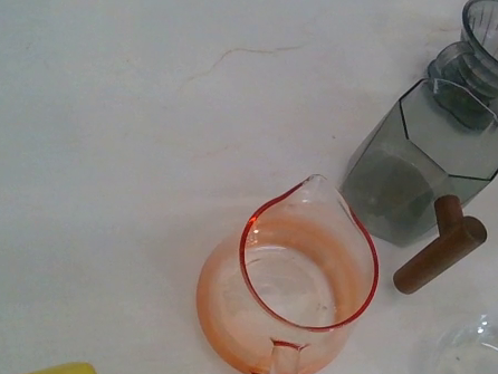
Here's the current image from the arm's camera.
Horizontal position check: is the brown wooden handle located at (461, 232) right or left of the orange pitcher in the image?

right

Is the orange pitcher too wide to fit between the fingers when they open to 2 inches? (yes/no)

yes

